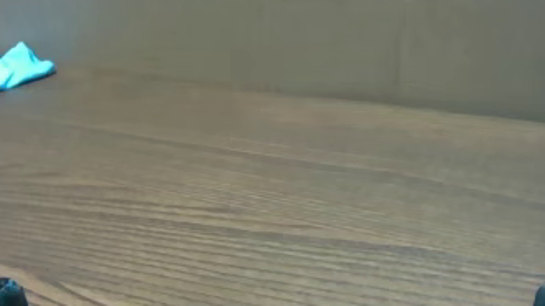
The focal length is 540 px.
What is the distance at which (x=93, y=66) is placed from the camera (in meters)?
0.771

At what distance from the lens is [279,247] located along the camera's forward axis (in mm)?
412

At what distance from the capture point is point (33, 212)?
0.462 meters

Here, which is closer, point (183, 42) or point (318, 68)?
point (318, 68)

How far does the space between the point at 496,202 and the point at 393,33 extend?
231 mm

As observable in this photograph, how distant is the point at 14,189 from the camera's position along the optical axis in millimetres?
495

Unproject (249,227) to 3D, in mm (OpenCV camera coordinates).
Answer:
(-18, 59, 434)

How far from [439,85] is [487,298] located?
12.12 inches

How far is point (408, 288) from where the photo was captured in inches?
14.52

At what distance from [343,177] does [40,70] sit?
0.481 meters

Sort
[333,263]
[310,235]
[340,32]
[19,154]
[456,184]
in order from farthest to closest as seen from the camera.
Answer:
[340,32], [19,154], [456,184], [310,235], [333,263]

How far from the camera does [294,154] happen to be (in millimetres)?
536

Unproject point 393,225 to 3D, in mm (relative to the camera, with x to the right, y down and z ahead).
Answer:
(96, 57, 431)

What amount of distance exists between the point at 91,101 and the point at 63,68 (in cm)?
14.7

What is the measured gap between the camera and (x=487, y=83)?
0.588 metres

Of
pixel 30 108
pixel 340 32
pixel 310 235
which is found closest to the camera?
pixel 310 235

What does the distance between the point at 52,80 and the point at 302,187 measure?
44.0 cm

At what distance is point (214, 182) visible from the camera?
1.629 ft

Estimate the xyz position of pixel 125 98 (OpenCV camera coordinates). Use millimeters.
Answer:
(-185, -69, 674)

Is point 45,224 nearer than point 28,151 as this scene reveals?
Yes

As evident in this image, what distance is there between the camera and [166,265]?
39.7 centimetres

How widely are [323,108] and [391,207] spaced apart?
0.207m

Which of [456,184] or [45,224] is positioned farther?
[456,184]
